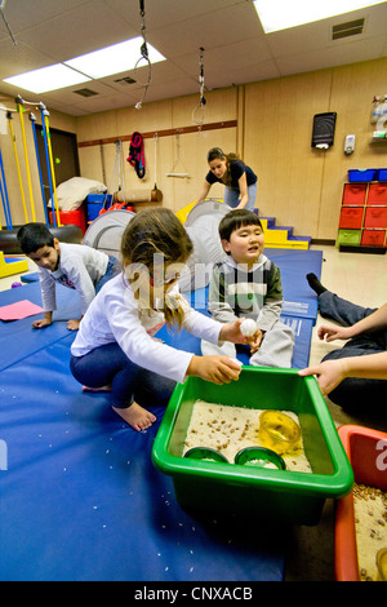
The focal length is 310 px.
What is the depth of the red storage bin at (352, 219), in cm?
373.7
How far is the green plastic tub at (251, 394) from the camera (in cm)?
56.2
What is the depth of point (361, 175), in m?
3.544
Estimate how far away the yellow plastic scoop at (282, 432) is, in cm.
77.4
